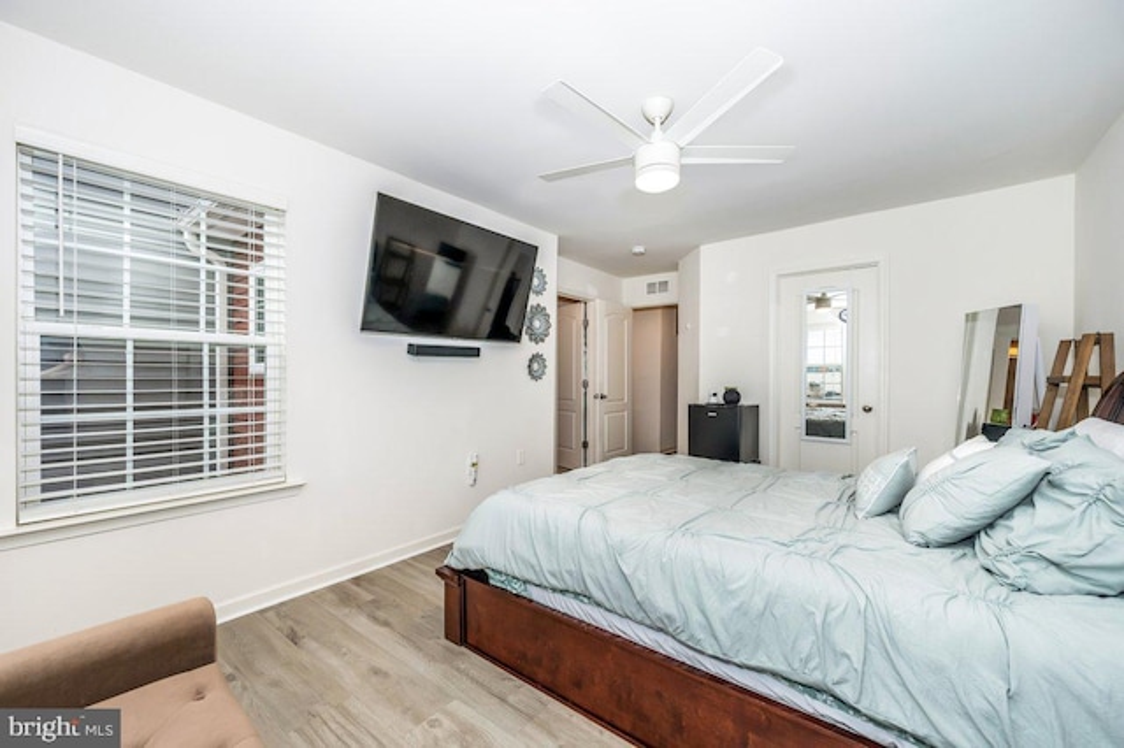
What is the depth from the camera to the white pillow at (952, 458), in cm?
189.6
